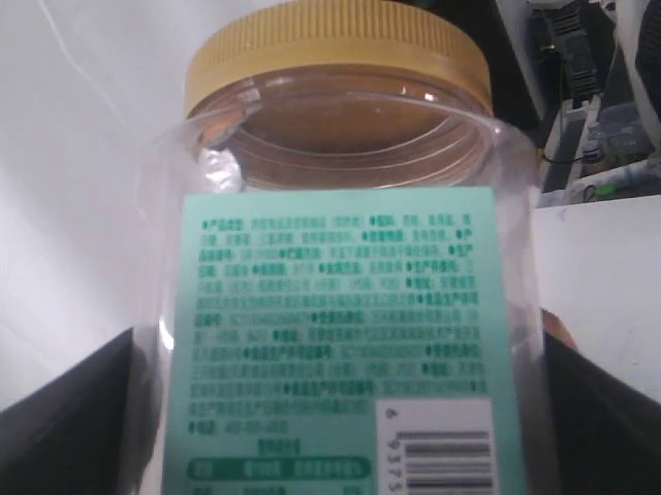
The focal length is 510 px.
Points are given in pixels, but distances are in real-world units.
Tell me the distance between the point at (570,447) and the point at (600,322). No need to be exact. 661 mm
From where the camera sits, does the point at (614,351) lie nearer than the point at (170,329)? no
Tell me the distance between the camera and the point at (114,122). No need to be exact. 482 mm
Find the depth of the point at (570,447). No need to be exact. 90 mm
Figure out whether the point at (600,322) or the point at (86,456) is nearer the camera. the point at (86,456)
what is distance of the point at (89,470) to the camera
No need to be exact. 84 mm
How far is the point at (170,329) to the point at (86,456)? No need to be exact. 24 mm
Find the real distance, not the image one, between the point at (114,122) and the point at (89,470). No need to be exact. 451 mm
